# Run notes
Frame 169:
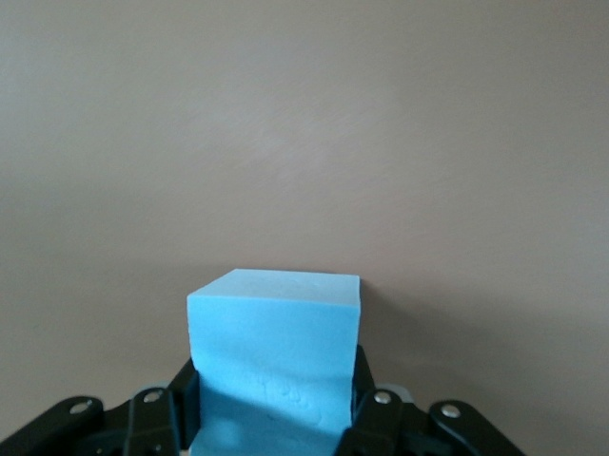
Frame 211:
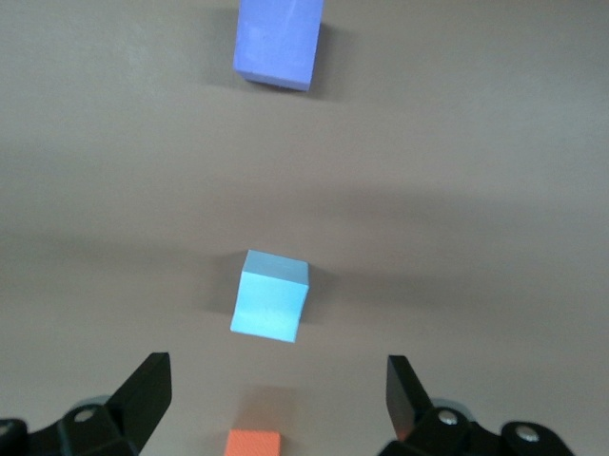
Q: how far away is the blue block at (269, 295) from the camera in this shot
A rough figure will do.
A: approximately 333 millimetres
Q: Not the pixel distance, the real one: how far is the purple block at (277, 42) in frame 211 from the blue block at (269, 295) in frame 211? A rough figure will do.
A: approximately 209 millimetres
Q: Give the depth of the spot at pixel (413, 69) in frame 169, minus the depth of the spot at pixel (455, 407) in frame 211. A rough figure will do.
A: -251 millimetres
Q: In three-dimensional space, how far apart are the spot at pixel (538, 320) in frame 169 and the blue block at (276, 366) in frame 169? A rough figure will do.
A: approximately 139 millimetres
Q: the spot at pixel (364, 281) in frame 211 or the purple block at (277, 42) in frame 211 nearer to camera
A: the purple block at (277, 42) in frame 211
